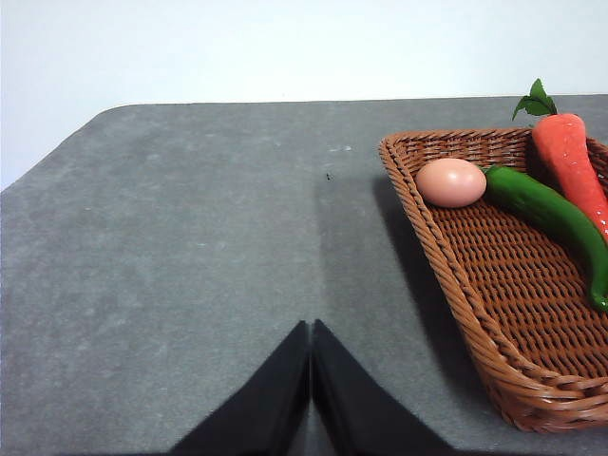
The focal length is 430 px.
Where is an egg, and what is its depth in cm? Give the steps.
Pixel: (448, 182)
Opposite edges: (450, 158), (450, 207)
Size in pixels = 207 - 158 = 49 px
Physical size ≈ 4.5 cm
Depth = focal length · physical size / size in pixels = 430 · 4.5 / 49 = 39.5 cm
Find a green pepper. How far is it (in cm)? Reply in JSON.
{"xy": [511, 189], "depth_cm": 37.0}
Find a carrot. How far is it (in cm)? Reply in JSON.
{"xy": [558, 135], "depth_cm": 37.5}
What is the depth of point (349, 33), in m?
0.670
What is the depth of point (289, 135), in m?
0.593
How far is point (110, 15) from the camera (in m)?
0.636
